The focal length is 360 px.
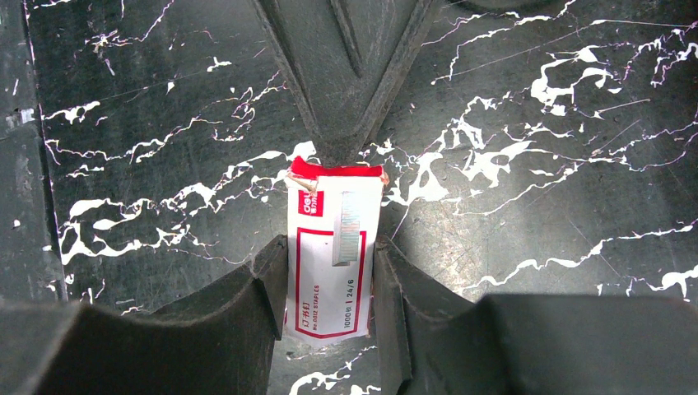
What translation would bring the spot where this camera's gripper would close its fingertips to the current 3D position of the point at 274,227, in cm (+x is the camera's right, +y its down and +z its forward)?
(-3.7, -0.2, 6.4)

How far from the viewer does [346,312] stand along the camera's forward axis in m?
0.14

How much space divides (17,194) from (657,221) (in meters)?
0.39

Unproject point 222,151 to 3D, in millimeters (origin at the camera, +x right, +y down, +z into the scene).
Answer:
(-79, -31, 221)

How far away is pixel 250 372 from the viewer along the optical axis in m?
0.08

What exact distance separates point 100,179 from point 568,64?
29.3 cm

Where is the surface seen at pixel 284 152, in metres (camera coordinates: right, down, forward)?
(-0.039, -0.029, 0.215)

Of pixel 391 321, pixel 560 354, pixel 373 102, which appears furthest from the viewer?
pixel 373 102

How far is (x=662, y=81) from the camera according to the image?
0.19 m

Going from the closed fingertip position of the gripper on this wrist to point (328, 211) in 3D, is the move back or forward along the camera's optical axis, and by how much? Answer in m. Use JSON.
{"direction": "back", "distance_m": 0.022}

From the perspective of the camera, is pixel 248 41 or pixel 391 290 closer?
pixel 391 290

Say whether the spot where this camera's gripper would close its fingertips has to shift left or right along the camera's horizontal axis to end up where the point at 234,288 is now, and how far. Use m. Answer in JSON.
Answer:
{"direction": "left", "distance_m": 0.021}

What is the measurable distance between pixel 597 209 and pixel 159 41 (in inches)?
11.12

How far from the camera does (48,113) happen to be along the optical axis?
0.788ft

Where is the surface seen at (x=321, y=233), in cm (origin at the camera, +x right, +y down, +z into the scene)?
(-1.0, 1.2, 12.9)

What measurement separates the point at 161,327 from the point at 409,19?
0.10 m

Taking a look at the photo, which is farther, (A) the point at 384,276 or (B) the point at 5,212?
(B) the point at 5,212

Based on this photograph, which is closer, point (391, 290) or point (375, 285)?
point (391, 290)

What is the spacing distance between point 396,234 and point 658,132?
0.15 meters

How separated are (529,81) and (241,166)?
17.4cm

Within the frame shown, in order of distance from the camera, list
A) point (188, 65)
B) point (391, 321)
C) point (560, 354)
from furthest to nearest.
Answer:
point (188, 65) > point (391, 321) > point (560, 354)

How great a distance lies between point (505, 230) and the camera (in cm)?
19.5

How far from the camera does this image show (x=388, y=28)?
0.353 ft

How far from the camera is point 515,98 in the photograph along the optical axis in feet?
0.65

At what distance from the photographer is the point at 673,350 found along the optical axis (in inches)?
1.21

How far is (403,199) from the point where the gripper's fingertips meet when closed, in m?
0.07

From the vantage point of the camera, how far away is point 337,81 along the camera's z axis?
0.12 m
